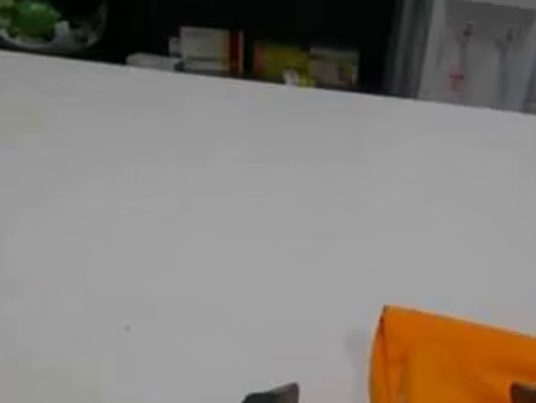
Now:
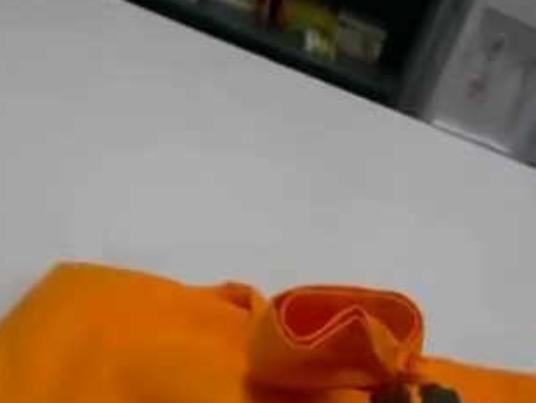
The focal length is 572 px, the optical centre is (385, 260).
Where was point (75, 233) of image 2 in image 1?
[117, 252]
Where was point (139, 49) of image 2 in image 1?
[134, 98]
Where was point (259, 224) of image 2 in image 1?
[284, 212]
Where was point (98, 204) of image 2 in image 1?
[131, 225]
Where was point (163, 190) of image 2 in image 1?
[188, 202]
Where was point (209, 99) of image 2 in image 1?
[209, 124]
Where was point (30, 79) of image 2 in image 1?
[43, 141]
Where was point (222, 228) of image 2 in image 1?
[251, 221]
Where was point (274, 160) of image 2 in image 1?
[283, 158]
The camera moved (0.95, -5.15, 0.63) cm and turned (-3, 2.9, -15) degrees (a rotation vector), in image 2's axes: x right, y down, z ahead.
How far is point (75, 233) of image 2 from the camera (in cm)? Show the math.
In image 1: (117, 252)
Lens distortion: small
With the camera's turn undone = (117, 252) rotated by (3, -2.9, 15) degrees = (95, 147)
Parallax in y = 147 − 233 = -86 px
Pixels from centre = 147 − 260 = -113 px
Depth = (focal length × move down − pixels from centre × move ahead) / parallax = (572 × (-5.15) − (-113) × 0.63) / (-86) = (-2945.8 − (-71.19)) / (-86) = -2874.61 / (-86) = 33.4 cm
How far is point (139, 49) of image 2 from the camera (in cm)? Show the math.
In image 1: (134, 98)
Lens distortion: small
With the camera's turn undone = (134, 98) rotated by (3, -2.9, 15) degrees = (151, -5)
Parallax in y = -5 − 49 = -54 px
Pixels from centre = -5 − 260 = -265 px
Depth = (focal length × move down − pixels from centre × move ahead) / parallax = (572 × (-5.15) − (-265) × 0.63) / (-54) = (-2945.8 − (-166.95)) / (-54) = -2778.85 / (-54) = 51.5 cm
